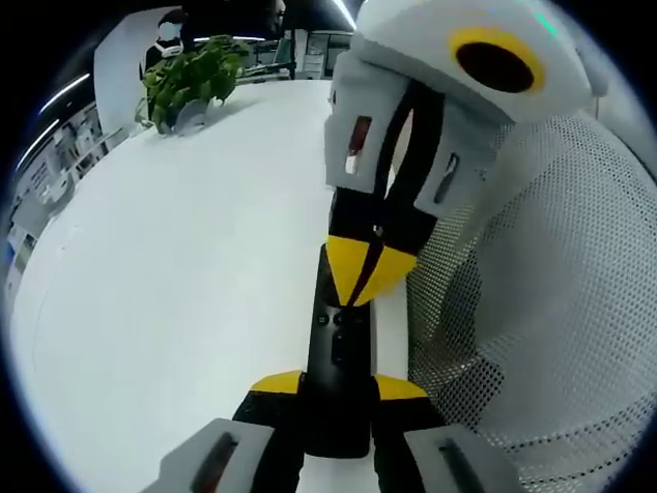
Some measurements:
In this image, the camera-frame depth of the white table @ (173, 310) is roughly 14.3 centimeters.
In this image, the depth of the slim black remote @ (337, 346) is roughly 12.0 centimeters.
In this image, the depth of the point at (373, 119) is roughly 7.9 centimeters.
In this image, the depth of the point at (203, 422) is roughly 9.1 centimeters.
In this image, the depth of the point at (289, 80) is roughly 116.3 centimeters.
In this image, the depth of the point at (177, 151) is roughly 35.5 centimeters.
